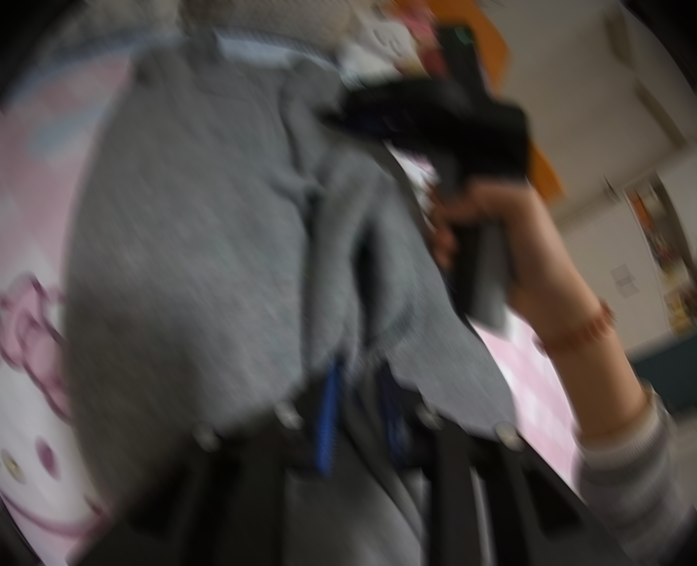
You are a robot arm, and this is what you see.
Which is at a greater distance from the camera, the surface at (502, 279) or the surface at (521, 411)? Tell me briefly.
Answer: The surface at (521, 411) is deeper.
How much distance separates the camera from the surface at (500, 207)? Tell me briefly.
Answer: I'd say 137 mm.
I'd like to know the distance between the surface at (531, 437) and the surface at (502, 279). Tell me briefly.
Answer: Just about 262 mm.
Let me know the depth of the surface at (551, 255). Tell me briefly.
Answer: I'd say 129 mm.
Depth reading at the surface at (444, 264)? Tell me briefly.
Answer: It's roughly 171 mm from the lens.
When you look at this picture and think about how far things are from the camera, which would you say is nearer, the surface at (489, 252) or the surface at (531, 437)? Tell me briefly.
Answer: The surface at (489, 252) is in front.
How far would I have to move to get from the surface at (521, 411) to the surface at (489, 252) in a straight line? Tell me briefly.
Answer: 240 mm or so.
